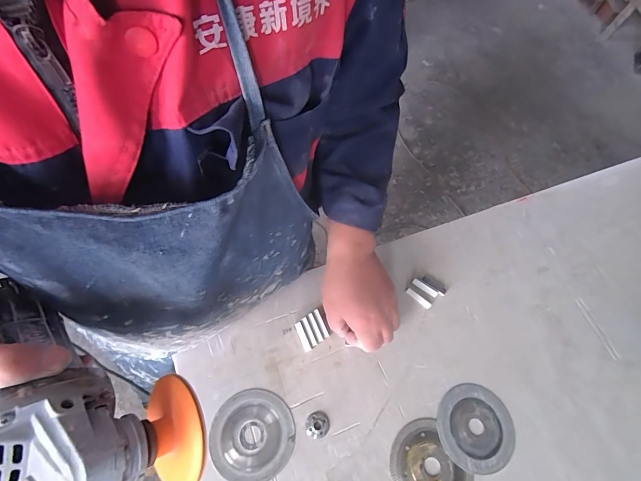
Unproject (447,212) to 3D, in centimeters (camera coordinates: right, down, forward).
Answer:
(60.8, -13.5, 165.1)

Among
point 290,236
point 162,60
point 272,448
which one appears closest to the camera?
point 162,60

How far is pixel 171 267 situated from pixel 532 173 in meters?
1.999

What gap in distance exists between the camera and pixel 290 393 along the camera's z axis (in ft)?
1.409

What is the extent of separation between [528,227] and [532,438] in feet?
1.016

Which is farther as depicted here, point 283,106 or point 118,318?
point 118,318

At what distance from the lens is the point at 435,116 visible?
1.953 metres

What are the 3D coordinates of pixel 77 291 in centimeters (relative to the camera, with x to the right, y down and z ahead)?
(-18.2, 3.9, 25.8)

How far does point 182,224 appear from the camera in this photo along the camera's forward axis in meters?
0.209

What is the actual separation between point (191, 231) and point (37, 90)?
0.334ft

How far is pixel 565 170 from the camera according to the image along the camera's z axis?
1715 mm

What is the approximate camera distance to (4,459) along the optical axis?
0.193 m

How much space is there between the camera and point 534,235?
0.556 m

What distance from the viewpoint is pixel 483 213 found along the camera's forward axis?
1.879 ft

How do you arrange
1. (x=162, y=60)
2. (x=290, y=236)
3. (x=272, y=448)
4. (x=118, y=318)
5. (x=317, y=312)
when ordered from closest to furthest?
(x=162, y=60)
(x=118, y=318)
(x=290, y=236)
(x=272, y=448)
(x=317, y=312)

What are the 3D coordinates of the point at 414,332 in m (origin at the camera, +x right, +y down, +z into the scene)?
(0.130, 0.126, 0.474)

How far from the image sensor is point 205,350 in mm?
444

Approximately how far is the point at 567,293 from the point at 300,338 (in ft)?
1.336

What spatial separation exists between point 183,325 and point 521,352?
1.441 feet

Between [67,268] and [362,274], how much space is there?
27.3cm

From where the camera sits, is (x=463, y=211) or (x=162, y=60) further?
(x=463, y=211)

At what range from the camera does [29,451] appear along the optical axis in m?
0.197

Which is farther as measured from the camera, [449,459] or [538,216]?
[538,216]
